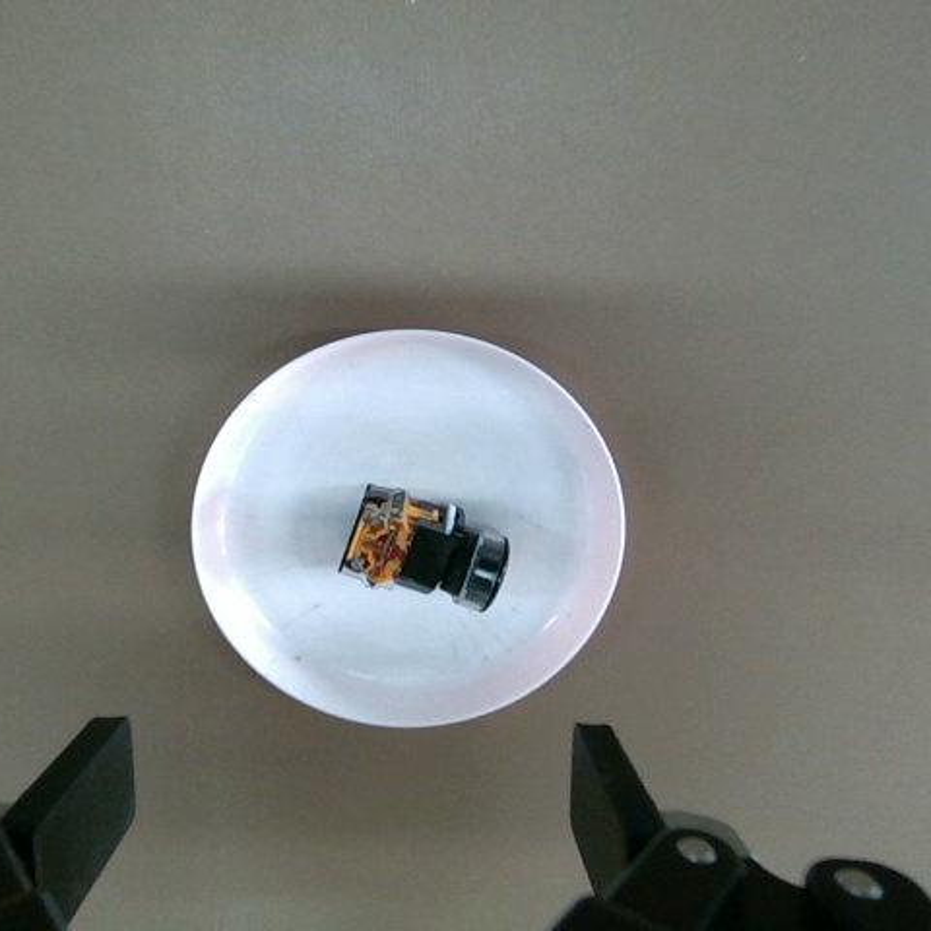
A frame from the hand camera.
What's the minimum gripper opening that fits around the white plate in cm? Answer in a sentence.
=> I'd put it at 18.4 centimeters.
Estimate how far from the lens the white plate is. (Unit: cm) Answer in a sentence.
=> Its depth is about 31.9 centimeters.
